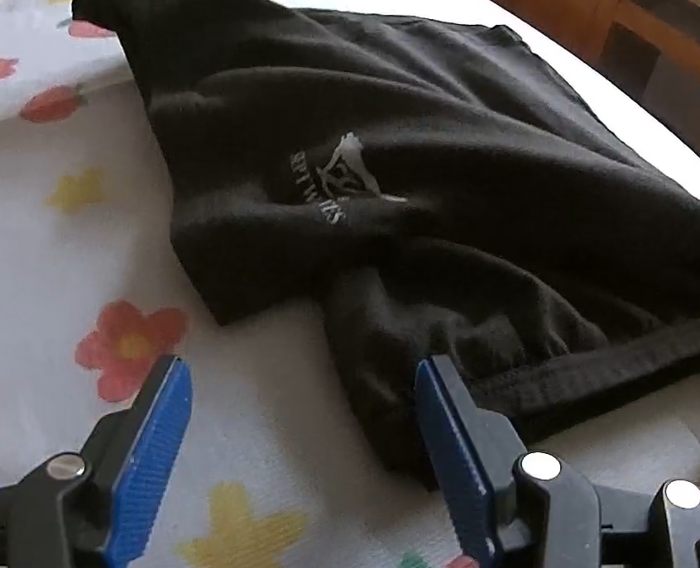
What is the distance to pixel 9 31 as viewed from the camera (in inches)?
10.04

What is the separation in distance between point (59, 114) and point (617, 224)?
24.0cm

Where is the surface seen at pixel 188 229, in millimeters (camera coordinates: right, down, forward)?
(-49, -16, 149)

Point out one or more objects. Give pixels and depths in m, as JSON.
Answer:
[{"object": "black pants", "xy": [393, 150], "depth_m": 0.155}]

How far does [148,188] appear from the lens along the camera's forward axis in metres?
0.180

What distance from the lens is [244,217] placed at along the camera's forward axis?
0.147 metres

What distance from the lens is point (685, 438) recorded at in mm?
141

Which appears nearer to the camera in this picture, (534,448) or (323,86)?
(534,448)

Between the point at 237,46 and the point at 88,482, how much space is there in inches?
6.73

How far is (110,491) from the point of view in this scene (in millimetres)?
70

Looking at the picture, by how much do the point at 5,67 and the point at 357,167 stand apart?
0.229 m

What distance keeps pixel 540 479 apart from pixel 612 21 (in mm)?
1348

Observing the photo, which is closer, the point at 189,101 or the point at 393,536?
the point at 393,536

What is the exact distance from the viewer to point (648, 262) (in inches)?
6.26

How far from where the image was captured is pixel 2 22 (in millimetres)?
262

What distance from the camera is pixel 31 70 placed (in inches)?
8.86

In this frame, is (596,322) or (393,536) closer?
(393,536)

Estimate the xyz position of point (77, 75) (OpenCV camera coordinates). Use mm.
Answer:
(-143, -109, 225)
